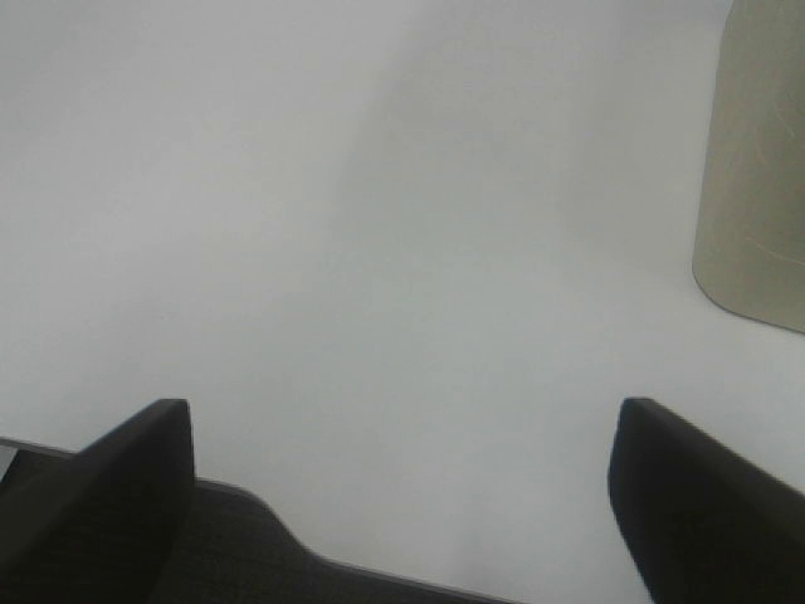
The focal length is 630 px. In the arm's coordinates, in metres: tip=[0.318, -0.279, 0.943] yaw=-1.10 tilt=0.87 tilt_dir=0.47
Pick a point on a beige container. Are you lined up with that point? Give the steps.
Beige container: at (750, 233)
Going straight down, the gripper lands at: (391, 561)
Error right in the picture ≈ 0.195 m
Error up in the picture ≈ 0.160 m
Picture right, in the arm's axes = (cos(yaw), sin(yaw)) = (cos(-1.10), sin(-1.10)) = (0.454, -0.891)
Picture up, in the arm's axes = (-sin(yaw), cos(yaw)) = (0.891, 0.454)
Move = error right × picture right + error up × picture up = 0.195 × (0.454, -0.891) + 0.160 × (0.891, 0.454) = (0.231, -0.101) m
New position = tip + move = (0.318, -0.279) + (0.231, -0.101) = (0.549, -0.380) m
Length of the move = √(0.231² + (-0.101)²) = 0.252 m
Lined up (within 0.02 m)? 0.252 ≥ 0.02, so no
